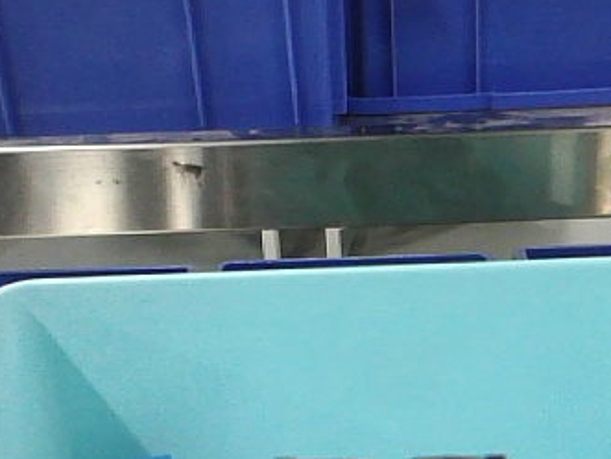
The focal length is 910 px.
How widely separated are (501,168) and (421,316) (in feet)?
0.76

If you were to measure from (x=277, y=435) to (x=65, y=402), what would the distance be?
8.5 centimetres

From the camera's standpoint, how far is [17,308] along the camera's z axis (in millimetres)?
356

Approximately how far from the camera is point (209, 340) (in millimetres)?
358

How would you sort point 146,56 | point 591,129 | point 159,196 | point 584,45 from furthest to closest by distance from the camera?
point 584,45 > point 146,56 > point 159,196 > point 591,129

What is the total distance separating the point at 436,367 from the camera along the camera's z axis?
0.35 meters

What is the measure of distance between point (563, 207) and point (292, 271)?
26.7 centimetres

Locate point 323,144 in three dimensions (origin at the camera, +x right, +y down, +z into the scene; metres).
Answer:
(0.011, -0.052, 0.562)

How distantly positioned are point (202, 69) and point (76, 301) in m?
0.31

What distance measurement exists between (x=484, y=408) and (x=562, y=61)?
0.43m

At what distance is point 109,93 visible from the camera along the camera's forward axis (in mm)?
644

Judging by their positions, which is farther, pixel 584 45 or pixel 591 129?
pixel 584 45

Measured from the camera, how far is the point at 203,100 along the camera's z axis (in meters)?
0.64

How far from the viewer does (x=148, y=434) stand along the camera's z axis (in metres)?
0.37

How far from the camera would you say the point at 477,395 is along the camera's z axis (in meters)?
0.35

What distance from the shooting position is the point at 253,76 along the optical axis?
63.2cm

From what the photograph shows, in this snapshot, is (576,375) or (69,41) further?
(69,41)

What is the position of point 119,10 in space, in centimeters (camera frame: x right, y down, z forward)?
(-12.2, -14.5, 62.7)

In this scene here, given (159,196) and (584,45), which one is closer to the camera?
(159,196)

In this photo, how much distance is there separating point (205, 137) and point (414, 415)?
0.28 meters

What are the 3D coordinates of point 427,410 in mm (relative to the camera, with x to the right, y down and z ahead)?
(48, 72, 357)

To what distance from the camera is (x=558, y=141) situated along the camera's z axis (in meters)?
0.54

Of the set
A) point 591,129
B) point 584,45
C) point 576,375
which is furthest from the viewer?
point 584,45
